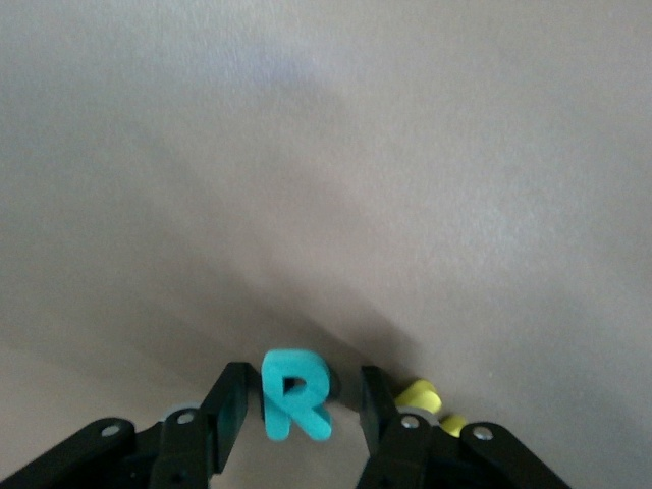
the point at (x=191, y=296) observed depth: 5.8 in
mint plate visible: no
